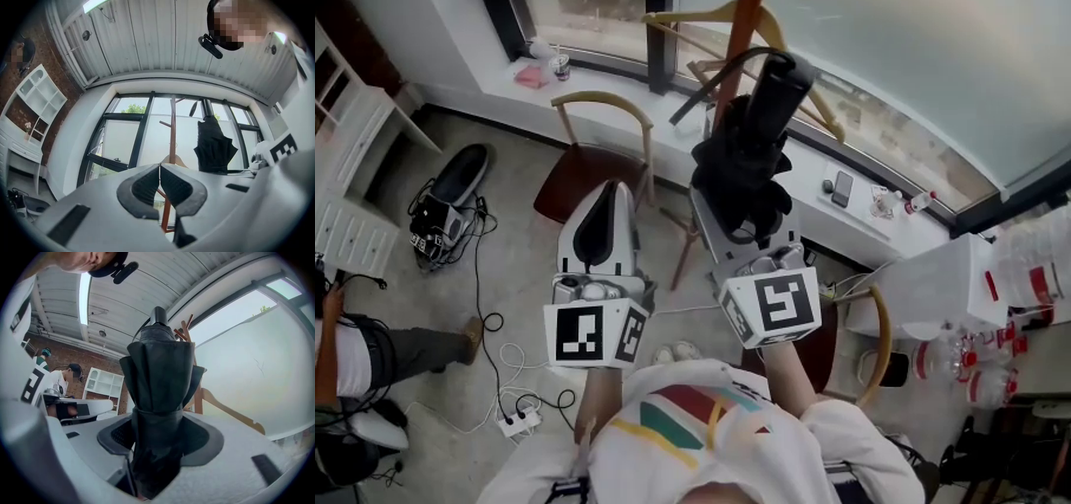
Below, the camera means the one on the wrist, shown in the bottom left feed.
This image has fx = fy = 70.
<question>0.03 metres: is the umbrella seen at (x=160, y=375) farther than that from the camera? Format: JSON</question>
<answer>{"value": true}</answer>
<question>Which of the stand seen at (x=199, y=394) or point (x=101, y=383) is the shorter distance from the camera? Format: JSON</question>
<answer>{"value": "stand seen at (x=199, y=394)"}</answer>
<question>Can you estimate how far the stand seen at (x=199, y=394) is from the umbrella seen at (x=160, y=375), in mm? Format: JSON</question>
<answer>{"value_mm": 250}</answer>
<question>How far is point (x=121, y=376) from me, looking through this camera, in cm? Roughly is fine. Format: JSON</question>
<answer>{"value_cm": 212}</answer>
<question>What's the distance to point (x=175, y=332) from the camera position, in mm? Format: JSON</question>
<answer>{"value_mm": 1417}</answer>
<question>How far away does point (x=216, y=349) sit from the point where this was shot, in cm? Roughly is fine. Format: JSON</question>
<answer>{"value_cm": 76}</answer>
